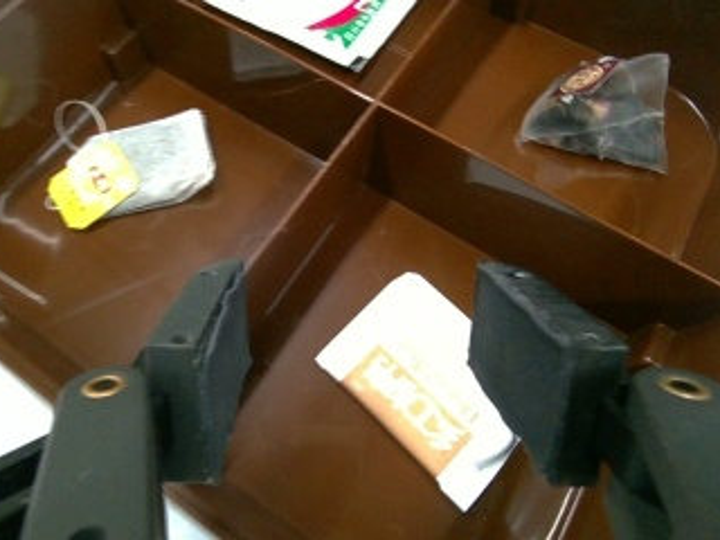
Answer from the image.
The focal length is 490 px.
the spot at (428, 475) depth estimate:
16.5 cm
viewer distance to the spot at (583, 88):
19.6 cm
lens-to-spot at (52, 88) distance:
18.5 cm
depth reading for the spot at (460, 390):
17.0 cm
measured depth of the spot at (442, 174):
17.1 cm
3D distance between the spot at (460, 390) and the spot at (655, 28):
17.7 cm
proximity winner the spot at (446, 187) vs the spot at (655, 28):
the spot at (446, 187)
